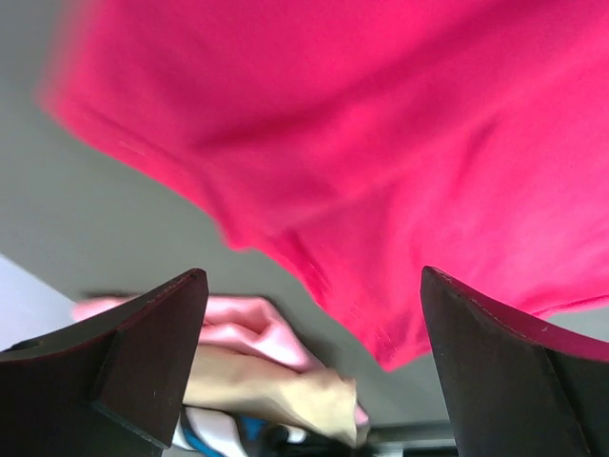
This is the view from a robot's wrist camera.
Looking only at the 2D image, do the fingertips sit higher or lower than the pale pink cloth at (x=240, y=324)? Higher.
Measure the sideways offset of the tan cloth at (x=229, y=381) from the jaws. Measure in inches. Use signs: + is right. -2.2
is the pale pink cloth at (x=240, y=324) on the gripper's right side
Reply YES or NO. NO.
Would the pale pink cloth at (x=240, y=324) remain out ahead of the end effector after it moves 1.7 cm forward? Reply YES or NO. YES.
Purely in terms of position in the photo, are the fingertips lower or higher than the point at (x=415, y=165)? Lower.
